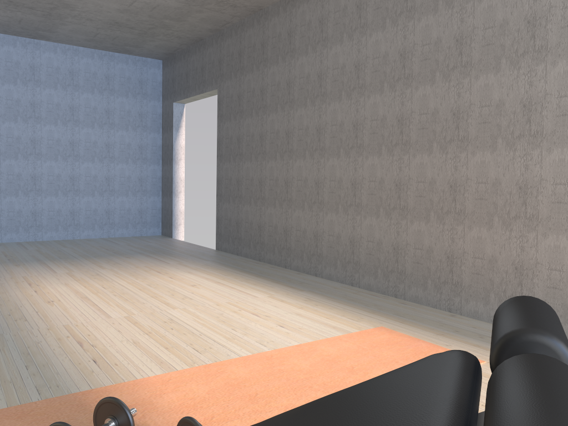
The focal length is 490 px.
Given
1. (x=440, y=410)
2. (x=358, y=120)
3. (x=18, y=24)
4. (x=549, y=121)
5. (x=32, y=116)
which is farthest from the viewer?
(x=32, y=116)

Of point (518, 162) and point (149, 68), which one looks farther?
point (149, 68)

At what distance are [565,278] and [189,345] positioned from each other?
7.08ft

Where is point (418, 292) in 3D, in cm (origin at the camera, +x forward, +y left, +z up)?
(369, -101, -60)

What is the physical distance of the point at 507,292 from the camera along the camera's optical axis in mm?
3113

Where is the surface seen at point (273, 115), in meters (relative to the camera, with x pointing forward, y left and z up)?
(5.23, 0.11, 1.03)

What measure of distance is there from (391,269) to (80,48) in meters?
5.64

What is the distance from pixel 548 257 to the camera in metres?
2.90

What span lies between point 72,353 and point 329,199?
2.63 meters

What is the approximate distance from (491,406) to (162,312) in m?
3.14

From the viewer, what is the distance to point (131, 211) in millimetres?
7613

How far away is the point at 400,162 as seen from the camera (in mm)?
3810

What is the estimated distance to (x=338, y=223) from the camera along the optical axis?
4413 mm

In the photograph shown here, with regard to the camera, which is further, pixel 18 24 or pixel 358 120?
pixel 18 24

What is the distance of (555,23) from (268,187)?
10.3ft

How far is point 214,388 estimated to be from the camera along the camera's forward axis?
212 cm

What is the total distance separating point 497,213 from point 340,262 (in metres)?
1.57

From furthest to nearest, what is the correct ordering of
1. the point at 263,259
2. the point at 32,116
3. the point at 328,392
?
the point at 32,116 > the point at 263,259 > the point at 328,392

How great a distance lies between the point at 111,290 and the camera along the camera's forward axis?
3.92 meters

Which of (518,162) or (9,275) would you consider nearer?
(518,162)

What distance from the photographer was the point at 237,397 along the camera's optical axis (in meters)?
2.03

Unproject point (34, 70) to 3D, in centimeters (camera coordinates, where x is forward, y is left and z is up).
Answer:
(672, 341, 194)

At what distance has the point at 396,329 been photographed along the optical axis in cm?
303
